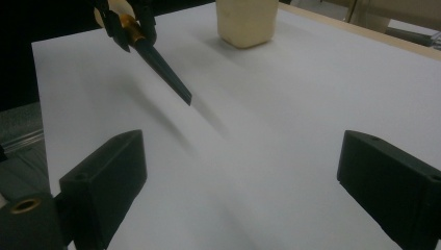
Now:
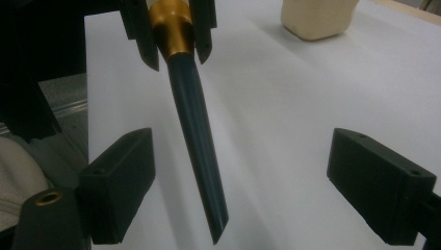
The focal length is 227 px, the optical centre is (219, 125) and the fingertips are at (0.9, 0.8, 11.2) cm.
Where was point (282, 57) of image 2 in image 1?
[224, 64]
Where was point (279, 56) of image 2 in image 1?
[221, 64]
